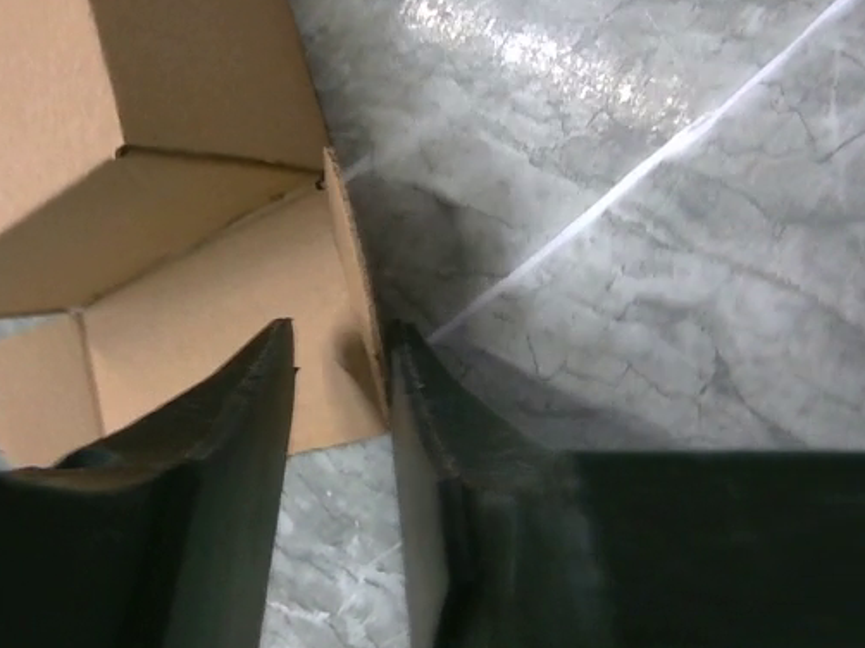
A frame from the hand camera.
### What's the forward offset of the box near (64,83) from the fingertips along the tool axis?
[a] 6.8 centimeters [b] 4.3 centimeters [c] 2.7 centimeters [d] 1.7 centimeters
[d]

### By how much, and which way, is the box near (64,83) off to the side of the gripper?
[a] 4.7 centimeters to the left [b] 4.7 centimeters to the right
[a]

